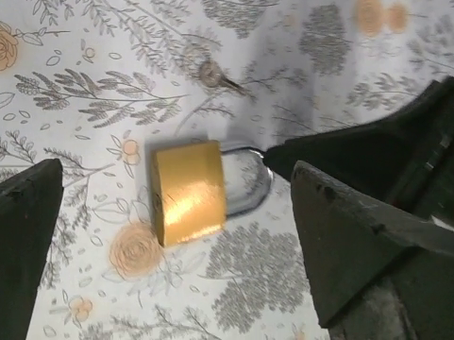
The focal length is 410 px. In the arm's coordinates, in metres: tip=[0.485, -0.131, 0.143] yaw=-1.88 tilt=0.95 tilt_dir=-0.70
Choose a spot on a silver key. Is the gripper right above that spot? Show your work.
Silver key: at (211, 77)
Spot straight below the gripper: (85, 142)
Error right in the picture ≈ 0.093 m
Error up in the picture ≈ 0.044 m
Picture right, in the arm's axes = (cos(yaw), sin(yaw)) = (cos(-1.88), sin(-1.88)) = (-0.304, -0.953)
Picture up, in the arm's axes = (-sin(yaw), cos(yaw)) = (0.953, -0.304)
Move = error right * picture right + error up * picture up = 0.093 * (-0.304, -0.953) + 0.044 * (0.953, -0.304) = (0.014, -0.102) m
New position = tip + move = (0.485, -0.131) + (0.014, -0.102) = (0.499, -0.233) m
Length of the move = sqrt(0.014^2 + (-0.102)^2) = 0.103 m
Lined up (within 0.02 m)? 0.103 >= 0.02, so no
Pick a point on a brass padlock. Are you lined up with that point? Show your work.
Brass padlock: at (193, 208)
Spot straight below the gripper: (85, 142)
Error right in the picture ≈ 0.069 m
Error up in the picture ≈ -0.046 m
Picture right, in the arm's axes = (cos(yaw), sin(yaw)) = (cos(-1.88), sin(-1.88)) = (-0.304, -0.953)
Picture up, in the arm's axes = (-sin(yaw), cos(yaw)) = (0.953, -0.304)
Move = error right * picture right + error up * picture up = 0.069 * (-0.304, -0.953) + (-0.046) * (0.953, -0.304) = (-0.065, -0.052) m
New position = tip + move = (0.485, -0.131) + (-0.065, -0.052) = (0.420, -0.183) m
Length of the move = sqrt((-0.065)^2 + (-0.052)^2) = 0.083 m
Lined up (within 0.02 m)? 0.083 >= 0.02, so no
